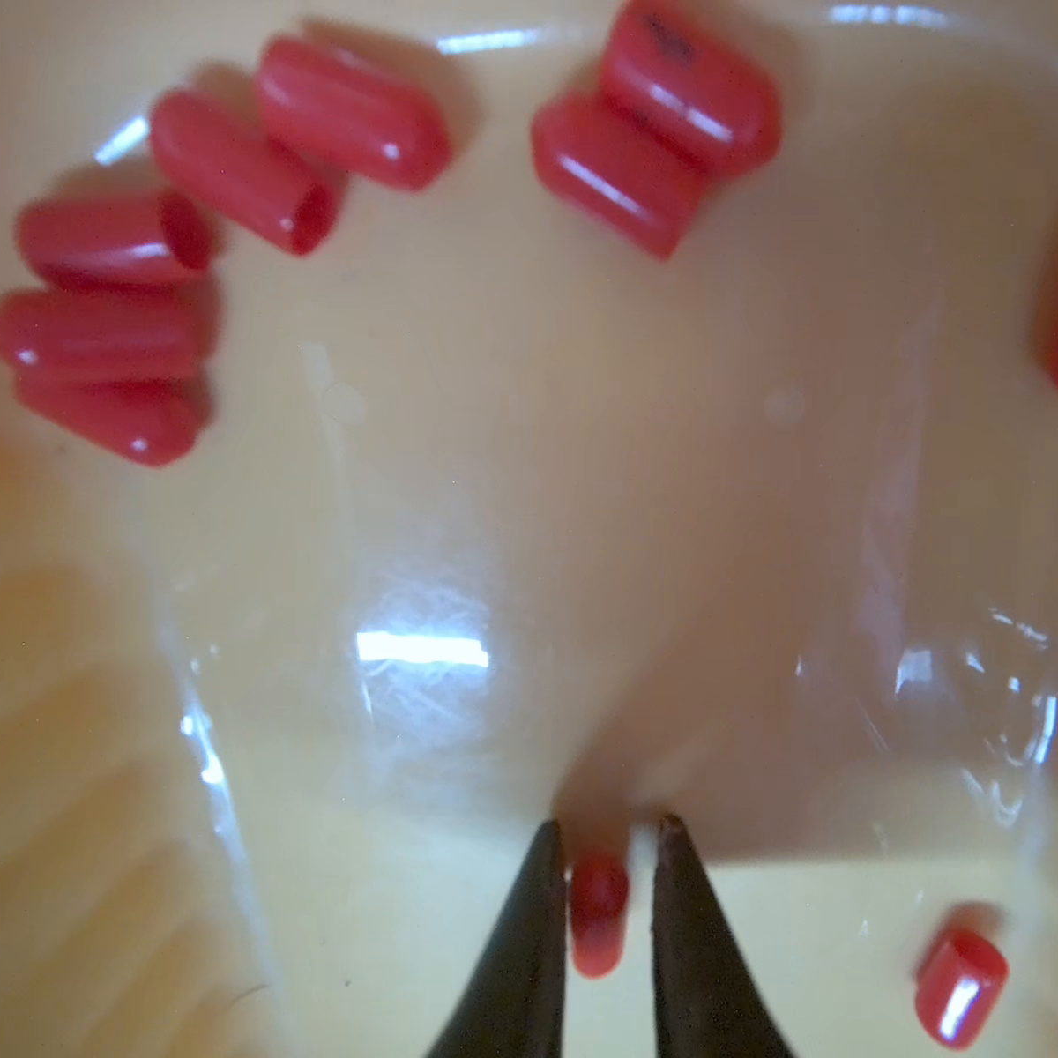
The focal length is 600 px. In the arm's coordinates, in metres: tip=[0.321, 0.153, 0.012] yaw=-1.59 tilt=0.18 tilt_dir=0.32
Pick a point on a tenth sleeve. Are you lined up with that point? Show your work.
Tenth sleeve: at (597, 902)
Where the gripper would land: (610, 847)
Offset right in the image ≈ -0.002 m
Offset up in the image ≈ -0.007 m
Image right, in the arm's axes = (cos(yaw), sin(yaw)) = (cos(-1.59), sin(-1.59)) = (-0.019, -1.000)
Image up, in the arm's axes = (-sin(yaw), cos(yaw)) = (1.000, -0.019)
Move = offset right · image right + offset up · image up = -0.002 · (-0.019, -1.000) + (-0.007) · (1.000, -0.019) = (-0.007, 0.002) m
New position = tip + move = (0.321, 0.153) + (-0.007, 0.002) = (0.314, 0.155) m
Distance to move = √((-0.007)² + 0.002²) = 0.007 m
Lined up (within 0.02 m)? 0.007 < 0.02, so yes
